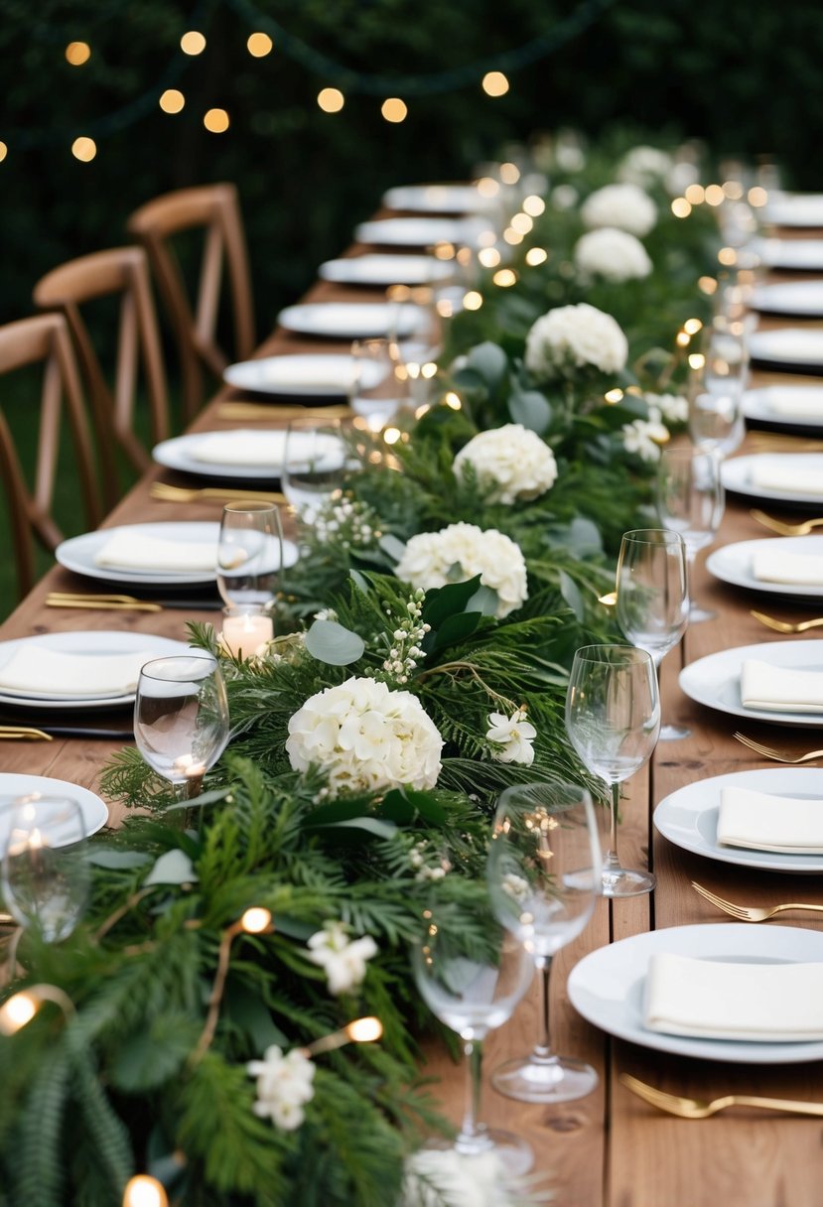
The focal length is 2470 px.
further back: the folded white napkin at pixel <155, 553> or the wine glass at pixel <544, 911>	The folded white napkin
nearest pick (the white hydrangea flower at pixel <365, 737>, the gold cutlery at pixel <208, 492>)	The white hydrangea flower
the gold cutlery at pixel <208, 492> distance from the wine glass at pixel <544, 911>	1.27 m
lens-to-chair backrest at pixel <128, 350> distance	3.81 m
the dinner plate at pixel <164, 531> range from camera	2.81 m
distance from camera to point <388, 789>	1.99 m
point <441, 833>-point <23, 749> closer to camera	Point <441, 833>
